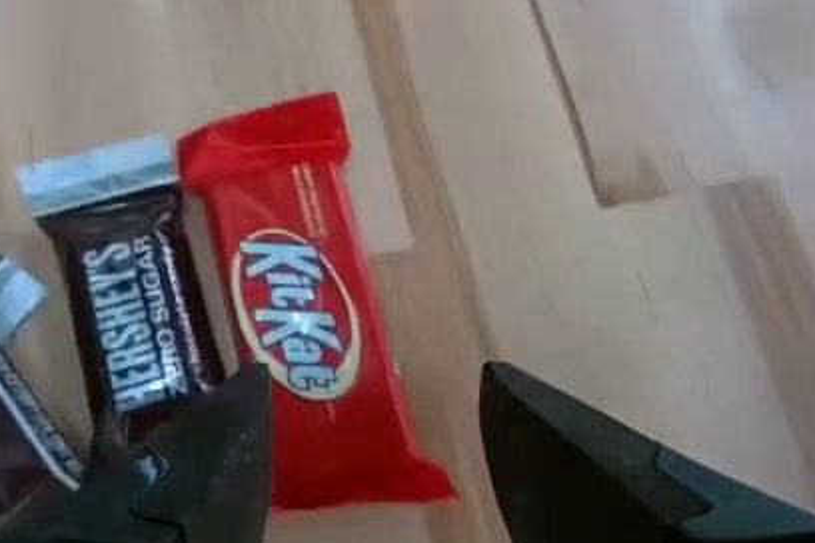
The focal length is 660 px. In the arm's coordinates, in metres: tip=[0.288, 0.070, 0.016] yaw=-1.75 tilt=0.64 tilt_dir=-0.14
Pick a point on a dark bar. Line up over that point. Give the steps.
Dark bar: pixel (128, 302)
Going straight down, the gripper lands at: (389, 407)
Offset right in the picture: about -0.052 m
Offset up in the picture: about 0.021 m
Picture right, in the arm's axes = (cos(yaw), sin(yaw)) = (cos(-1.75), sin(-1.75)) = (-0.178, -0.984)
Picture up, in the arm's axes = (-sin(yaw), cos(yaw)) = (0.984, -0.178)
Move = offset right * picture right + offset up * picture up = -0.052 * (-0.178, -0.984) + 0.021 * (0.984, -0.178) = (0.030, 0.047) m
Goal = tip + move = (0.288, 0.070) + (0.030, 0.047) = (0.318, 0.117) m
Length of the move = sqrt(0.030^2 + 0.047^2) = 0.056 m
Lined up before the move (within 0.02 m)? 0.056 >= 0.02, so no
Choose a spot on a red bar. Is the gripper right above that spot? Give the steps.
Red bar: pixel (292, 322)
Going straight down, the gripper lands at: (389, 407)
Offset right in the picture: about -0.019 m
Offset up in the picture: about 0.017 m
Picture right, in the arm's axes = (cos(yaw), sin(yaw)) = (cos(-1.75), sin(-1.75)) = (-0.178, -0.984)
Picture up, in the arm's axes = (-sin(yaw), cos(yaw)) = (0.984, -0.178)
Move = offset right * picture right + offset up * picture up = -0.019 * (-0.178, -0.984) + 0.017 * (0.984, -0.178) = (0.020, 0.016) m
Goal = tip + move = (0.288, 0.070) + (0.020, 0.016) = (0.308, 0.086) m
Length of the move = sqrt(0.020^2 + 0.016^2) = 0.026 m
Lined up (within 0.02 m)? 0.026 >= 0.02, so no
